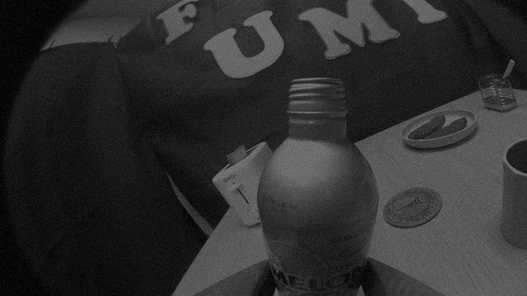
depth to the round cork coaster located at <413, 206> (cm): 25.3
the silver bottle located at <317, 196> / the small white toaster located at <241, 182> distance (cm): 39.5
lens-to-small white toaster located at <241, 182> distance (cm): 46.4
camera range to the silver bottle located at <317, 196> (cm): 8.0
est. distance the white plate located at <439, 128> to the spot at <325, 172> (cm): 50.0
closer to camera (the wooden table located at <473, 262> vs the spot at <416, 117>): wooden table located at <473, 262>
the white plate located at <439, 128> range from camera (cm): 39.3
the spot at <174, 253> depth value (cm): 73.6
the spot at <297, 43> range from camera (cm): 69.8
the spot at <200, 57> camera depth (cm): 78.3
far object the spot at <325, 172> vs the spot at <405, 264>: spot at <405, 264>
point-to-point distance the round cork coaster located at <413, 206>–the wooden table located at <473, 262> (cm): 14.7
